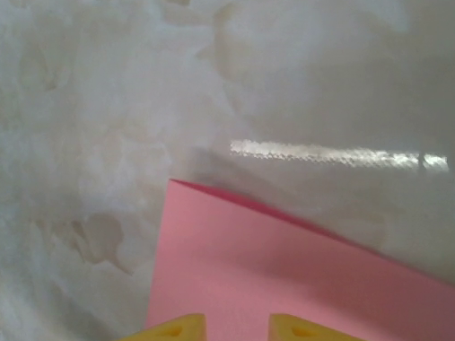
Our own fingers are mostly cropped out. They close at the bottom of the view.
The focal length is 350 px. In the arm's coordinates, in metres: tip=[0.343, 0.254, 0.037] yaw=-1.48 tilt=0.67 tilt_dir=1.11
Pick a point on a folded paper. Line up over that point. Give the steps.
Folded paper: at (308, 282)
Spot straight below the gripper: (278, 300)
Offset right in the picture ≈ 0.010 m
Offset up in the picture ≈ 0.008 m
Picture right, in the arm's axes = (cos(yaw), sin(yaw)) = (cos(-1.48), sin(-1.48)) = (0.091, -0.996)
Picture up, in the arm's axes = (-sin(yaw), cos(yaw)) = (0.996, 0.091)
Move = offset right × picture right + offset up × picture up = 0.010 × (0.091, -0.996) + 0.008 × (0.996, 0.091) = (0.009, -0.009) m
Goal = tip + move = (0.343, 0.254) + (0.009, -0.009) = (0.352, 0.245) m
Length of the move = √(0.009² + (-0.009)²) = 0.013 m
Lined up before moving (within 0.02 m)? 0.013 < 0.02, so yes
